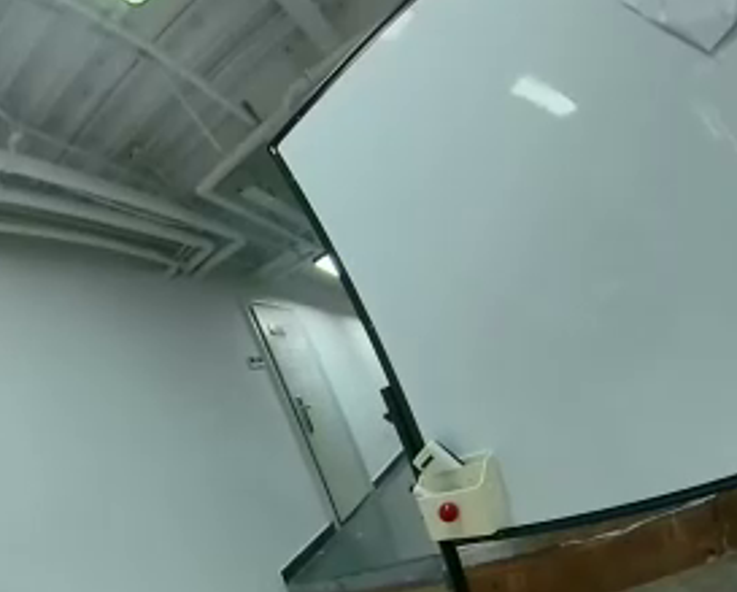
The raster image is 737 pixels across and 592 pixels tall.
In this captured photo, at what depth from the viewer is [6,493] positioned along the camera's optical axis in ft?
3.136

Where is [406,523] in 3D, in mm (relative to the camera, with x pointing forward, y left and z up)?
(2648, -350, -1521)

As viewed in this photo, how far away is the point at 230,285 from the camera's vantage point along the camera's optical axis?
353.5cm

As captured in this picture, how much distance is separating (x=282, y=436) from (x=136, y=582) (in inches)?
68.04

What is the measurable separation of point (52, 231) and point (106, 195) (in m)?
0.353

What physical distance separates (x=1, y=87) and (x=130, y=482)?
1.952 metres

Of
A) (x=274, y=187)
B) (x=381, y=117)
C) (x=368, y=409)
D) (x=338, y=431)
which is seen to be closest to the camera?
(x=381, y=117)

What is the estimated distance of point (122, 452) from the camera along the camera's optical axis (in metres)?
1.563

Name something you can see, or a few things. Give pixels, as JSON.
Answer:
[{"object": "large whiteboard", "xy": [689, 195]}]

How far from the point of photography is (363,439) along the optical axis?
4301mm

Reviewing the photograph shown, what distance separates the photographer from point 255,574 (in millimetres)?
1872

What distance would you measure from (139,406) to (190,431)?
36.8 centimetres

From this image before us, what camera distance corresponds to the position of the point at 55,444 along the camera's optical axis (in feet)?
4.149

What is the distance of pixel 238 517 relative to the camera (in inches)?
79.49

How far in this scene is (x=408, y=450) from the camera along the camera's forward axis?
2.619 feet

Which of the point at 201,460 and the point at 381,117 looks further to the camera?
the point at 201,460

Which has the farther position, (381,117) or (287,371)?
(287,371)

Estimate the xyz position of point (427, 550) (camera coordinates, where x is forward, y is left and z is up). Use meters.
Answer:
(2.060, -0.416, -1.343)
